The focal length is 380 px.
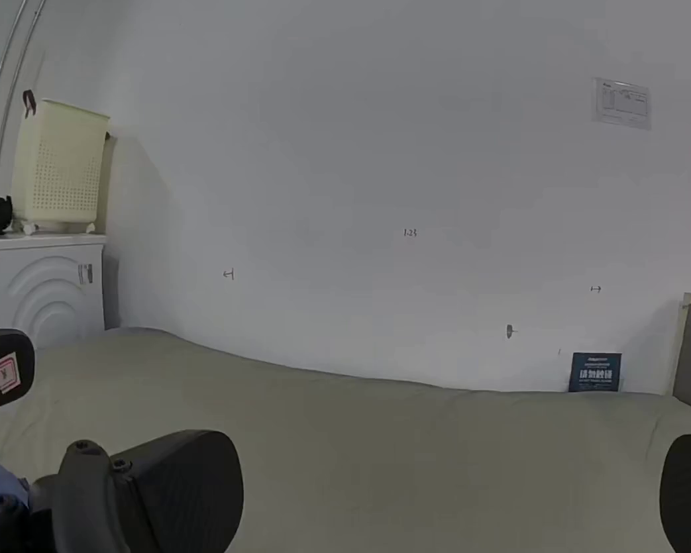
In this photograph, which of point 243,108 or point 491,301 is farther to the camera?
point 243,108

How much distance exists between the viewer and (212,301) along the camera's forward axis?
1.371 metres

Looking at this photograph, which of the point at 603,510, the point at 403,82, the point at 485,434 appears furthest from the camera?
the point at 403,82

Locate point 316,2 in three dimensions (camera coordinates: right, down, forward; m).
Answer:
(-0.175, -0.986, 1.160)

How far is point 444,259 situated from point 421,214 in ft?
0.513

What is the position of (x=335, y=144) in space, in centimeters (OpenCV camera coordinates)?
(-4.6, -42.5, 118.6)

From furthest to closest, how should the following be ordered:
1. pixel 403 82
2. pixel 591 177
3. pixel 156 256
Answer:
1. pixel 156 256
2. pixel 403 82
3. pixel 591 177

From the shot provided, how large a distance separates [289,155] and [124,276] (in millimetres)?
922

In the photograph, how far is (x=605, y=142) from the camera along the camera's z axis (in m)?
0.934

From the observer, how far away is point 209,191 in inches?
52.80

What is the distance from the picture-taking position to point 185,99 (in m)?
1.352

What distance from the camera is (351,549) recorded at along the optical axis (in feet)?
1.506

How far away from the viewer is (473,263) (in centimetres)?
109.5

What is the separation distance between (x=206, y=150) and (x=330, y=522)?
4.159 feet

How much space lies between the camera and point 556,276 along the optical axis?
3.359 ft

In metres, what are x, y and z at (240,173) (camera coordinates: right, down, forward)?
(-0.387, -0.350, 1.297)

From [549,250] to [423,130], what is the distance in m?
0.547

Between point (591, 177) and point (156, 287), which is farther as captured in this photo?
point (156, 287)

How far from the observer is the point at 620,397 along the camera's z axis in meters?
0.896

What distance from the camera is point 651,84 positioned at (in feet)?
2.801

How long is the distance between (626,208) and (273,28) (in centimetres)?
140.8

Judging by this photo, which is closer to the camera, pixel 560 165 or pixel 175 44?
pixel 560 165

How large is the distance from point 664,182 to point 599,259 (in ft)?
1.194
